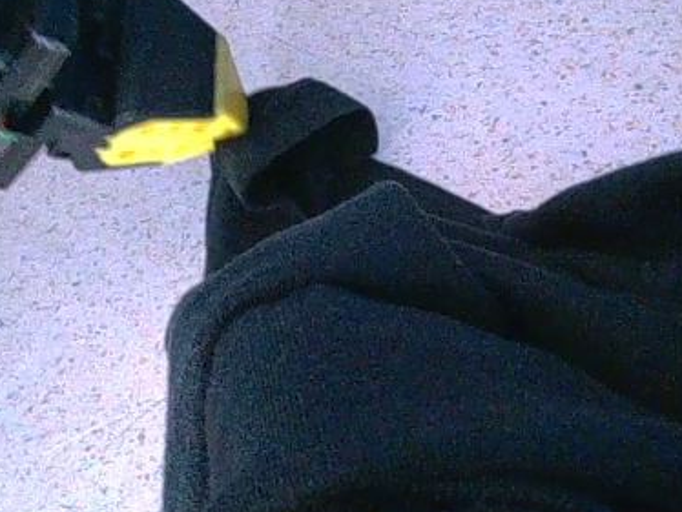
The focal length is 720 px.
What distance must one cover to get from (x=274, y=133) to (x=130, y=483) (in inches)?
6.40

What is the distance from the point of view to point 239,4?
1.565 ft

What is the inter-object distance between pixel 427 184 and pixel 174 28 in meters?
0.125

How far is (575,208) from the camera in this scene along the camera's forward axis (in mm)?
216

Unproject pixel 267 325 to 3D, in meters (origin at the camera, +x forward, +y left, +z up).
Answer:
(0.106, 0.011, -0.010)

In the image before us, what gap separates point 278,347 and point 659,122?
23.8 cm

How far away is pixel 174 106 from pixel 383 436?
0.631 feet

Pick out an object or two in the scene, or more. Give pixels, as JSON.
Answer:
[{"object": "t-shirt", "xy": [577, 414]}]

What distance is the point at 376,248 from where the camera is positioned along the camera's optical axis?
0.122 metres

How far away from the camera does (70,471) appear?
1.067ft

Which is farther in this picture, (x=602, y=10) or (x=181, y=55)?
(x=602, y=10)

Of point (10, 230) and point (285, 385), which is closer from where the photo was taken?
point (285, 385)

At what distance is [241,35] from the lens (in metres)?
0.456

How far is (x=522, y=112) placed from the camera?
31.9 cm

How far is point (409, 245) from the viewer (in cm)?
12.4

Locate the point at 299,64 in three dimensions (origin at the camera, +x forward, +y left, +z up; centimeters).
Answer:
(41.1, 2.4, 10.9)

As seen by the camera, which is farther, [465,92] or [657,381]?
[465,92]

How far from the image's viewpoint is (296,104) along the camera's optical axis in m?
0.288
